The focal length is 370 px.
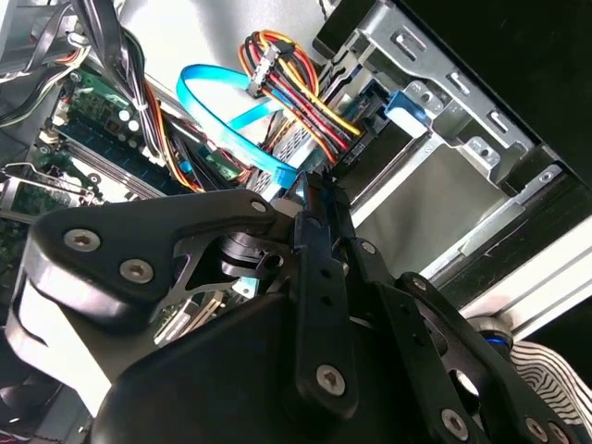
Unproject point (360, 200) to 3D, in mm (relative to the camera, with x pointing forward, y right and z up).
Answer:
(169, 30, 9)

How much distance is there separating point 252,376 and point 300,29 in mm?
266

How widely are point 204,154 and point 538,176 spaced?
7.81 inches

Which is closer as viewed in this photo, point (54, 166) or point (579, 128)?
point (579, 128)

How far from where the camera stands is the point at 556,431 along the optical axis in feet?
0.27

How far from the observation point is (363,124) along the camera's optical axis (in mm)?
151

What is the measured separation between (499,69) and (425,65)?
2.3 cm

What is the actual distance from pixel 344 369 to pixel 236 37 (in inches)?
10.60

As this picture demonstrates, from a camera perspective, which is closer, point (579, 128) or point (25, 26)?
point (579, 128)

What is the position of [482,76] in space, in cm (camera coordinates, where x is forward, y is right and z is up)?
(12.0, 6.2, 4.8)

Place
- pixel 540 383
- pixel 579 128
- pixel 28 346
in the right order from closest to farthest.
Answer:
pixel 28 346 → pixel 579 128 → pixel 540 383

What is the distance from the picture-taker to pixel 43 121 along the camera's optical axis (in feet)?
0.97

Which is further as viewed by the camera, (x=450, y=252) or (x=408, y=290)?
(x=450, y=252)

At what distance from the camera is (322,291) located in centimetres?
8.4

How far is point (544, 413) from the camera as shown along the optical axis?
0.08 m

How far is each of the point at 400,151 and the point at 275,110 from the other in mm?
101

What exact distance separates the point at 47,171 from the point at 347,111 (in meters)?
0.27

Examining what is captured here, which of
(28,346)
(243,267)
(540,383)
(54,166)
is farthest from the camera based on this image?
(540,383)

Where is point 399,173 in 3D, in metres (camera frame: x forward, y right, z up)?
(0.161, 0.046, 0.021)

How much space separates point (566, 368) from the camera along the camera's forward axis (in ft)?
2.20

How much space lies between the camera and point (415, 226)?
23.6 cm

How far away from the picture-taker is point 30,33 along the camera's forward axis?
0.20 meters

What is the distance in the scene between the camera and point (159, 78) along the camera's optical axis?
290 millimetres
